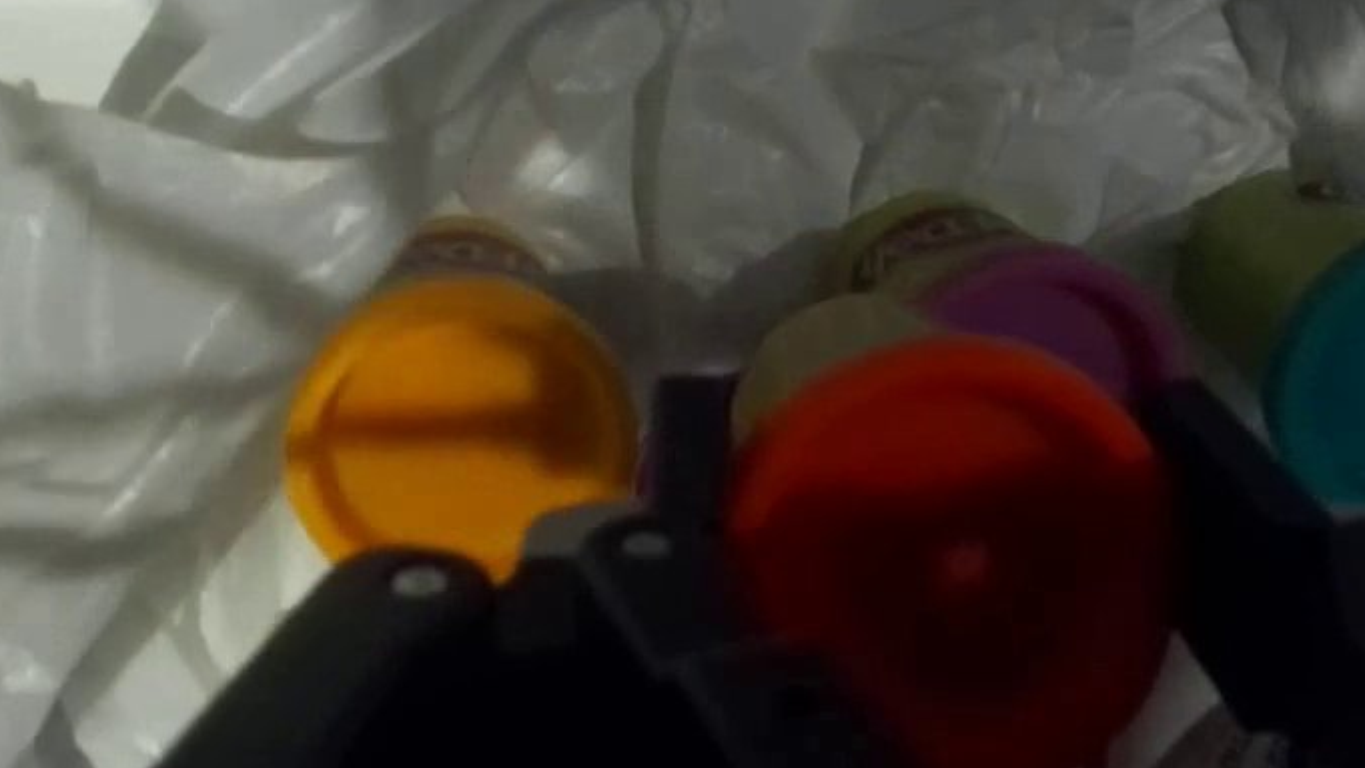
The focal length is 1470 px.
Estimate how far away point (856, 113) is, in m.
0.257
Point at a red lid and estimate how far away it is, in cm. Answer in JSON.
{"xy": [949, 482], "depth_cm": 15.8}
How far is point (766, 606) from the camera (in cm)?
15.6
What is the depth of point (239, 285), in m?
0.172
